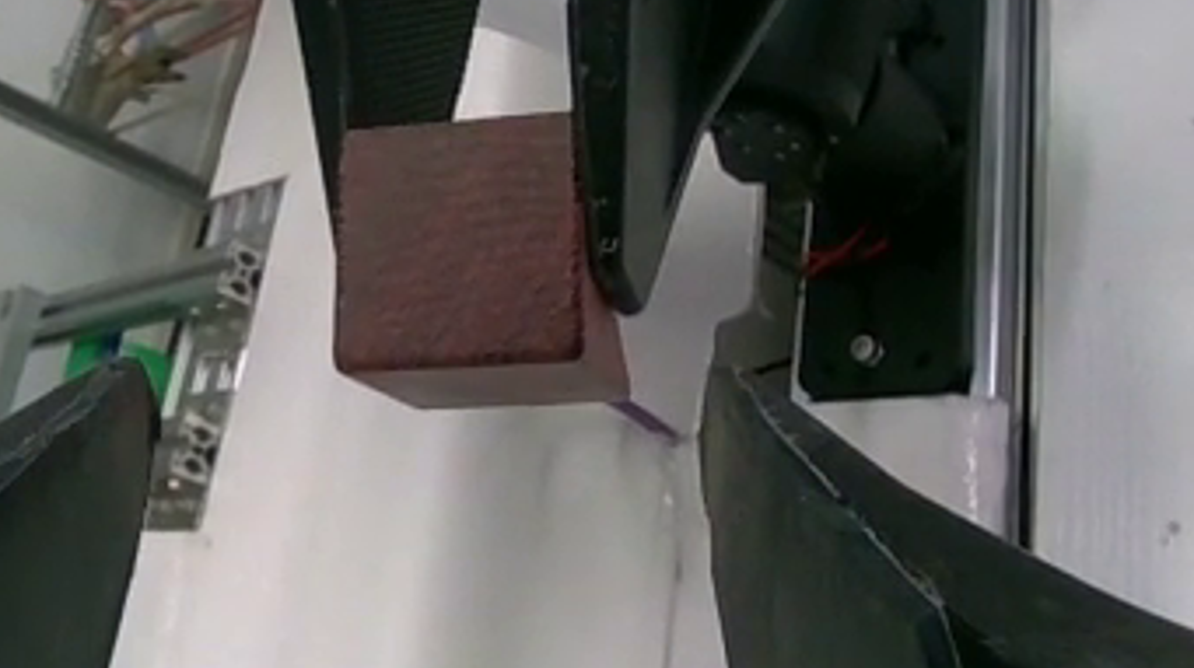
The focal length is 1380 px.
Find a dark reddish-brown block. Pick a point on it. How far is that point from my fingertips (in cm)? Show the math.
Where the fingertips would meet: at (423, 388), depth ≈ 14.9 cm
Dark reddish-brown block: at (470, 309), depth ≈ 15.8 cm
Forward = object depth - fingertip depth = 15.8 - 14.9 = 0.9 cm
Right of the fingertips ≈ 0.5 cm
Down from the fingertips ≈ -0.8 cm
Distance = sqrt(forward^2 + right^2 + down^2) = sqrt(0.9^2 + 0.5^2 + (-0.8)^2) = 1.3 cm
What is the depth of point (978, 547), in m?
0.09
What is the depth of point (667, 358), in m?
0.63
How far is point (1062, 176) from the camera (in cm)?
51.4
